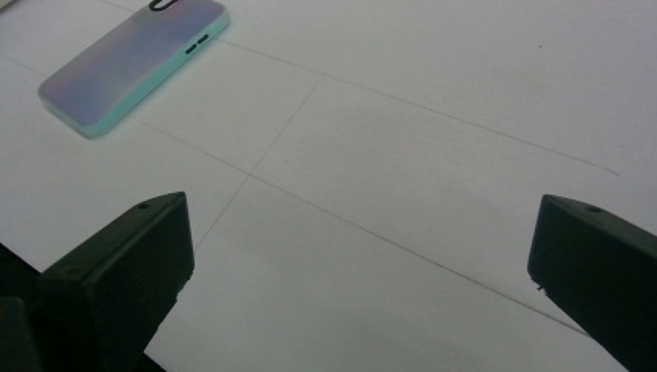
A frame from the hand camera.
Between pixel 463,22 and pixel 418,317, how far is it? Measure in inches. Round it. ~8 in.
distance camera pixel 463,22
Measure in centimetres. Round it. ~26 cm.
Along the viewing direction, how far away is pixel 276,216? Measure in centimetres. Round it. ~20 cm.
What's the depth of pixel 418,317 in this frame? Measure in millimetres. ~166 mm.
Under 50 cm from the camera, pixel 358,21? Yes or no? Yes.
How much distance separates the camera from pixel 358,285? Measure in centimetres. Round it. ~18 cm.
